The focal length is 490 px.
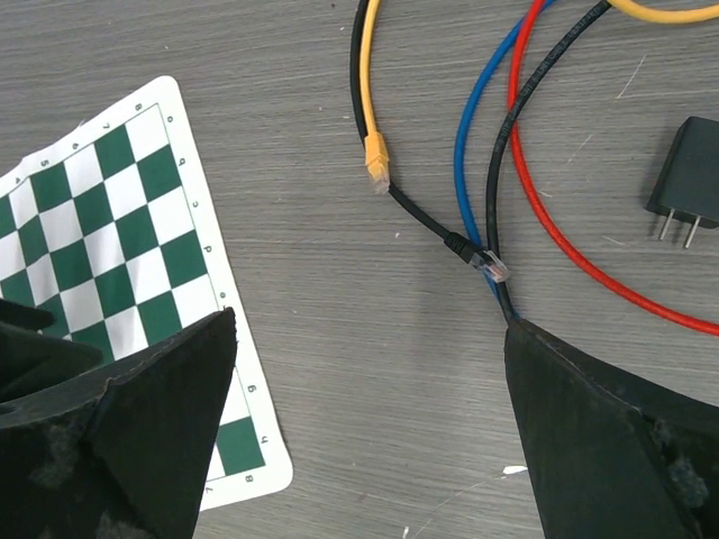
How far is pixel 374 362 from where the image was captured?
1.067 ft

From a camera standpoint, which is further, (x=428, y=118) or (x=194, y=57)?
(x=194, y=57)

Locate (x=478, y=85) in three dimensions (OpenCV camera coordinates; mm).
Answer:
(74, -115, 300)

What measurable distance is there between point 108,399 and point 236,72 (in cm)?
34.0

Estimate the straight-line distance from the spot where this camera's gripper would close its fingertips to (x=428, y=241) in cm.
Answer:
17.5

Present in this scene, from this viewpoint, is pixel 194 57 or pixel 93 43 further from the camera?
pixel 93 43

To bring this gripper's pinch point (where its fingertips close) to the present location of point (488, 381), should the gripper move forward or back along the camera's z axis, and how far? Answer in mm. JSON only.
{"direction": "forward", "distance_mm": 149}

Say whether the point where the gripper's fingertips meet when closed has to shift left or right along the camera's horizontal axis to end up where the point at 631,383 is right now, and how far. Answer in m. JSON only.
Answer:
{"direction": "right", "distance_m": 0.050}

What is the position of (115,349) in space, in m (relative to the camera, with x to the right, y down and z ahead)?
(-0.201, 0.066, 0.405)

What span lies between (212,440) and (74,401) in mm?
57

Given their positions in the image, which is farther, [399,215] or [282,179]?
[282,179]

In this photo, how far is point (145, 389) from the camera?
9.5cm

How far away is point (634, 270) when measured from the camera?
0.272 m

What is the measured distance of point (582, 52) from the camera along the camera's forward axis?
285 millimetres

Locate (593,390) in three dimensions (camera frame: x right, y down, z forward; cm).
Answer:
(4.3, 2.2, 8.6)

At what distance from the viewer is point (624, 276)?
0.897 feet

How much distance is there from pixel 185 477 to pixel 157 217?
319 millimetres

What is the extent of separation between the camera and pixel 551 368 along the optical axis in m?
0.107

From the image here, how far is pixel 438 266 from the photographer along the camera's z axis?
31.2 centimetres

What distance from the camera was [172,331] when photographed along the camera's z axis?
385mm

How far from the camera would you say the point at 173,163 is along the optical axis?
391mm

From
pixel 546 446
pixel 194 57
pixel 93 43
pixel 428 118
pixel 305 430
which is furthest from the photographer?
pixel 93 43

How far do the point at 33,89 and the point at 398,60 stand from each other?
348 mm

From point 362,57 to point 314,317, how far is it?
0.594 ft

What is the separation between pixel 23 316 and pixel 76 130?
0.538 feet

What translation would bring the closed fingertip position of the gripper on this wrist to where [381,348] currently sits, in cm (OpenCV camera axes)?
(1.3, 3.5, 17.5)

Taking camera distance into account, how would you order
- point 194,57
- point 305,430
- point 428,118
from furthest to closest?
1. point 194,57
2. point 305,430
3. point 428,118
